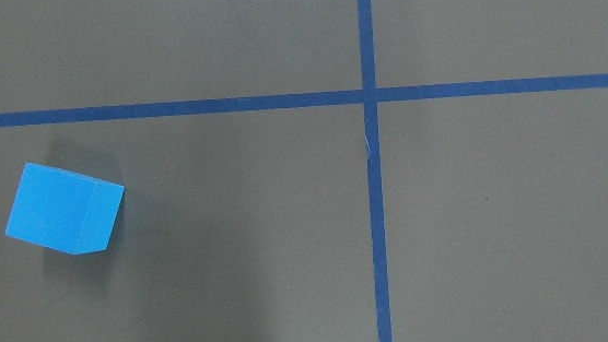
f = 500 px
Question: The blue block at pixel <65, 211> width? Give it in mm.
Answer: 65 mm

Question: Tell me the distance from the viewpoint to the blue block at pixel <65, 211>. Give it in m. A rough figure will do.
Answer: 0.32 m

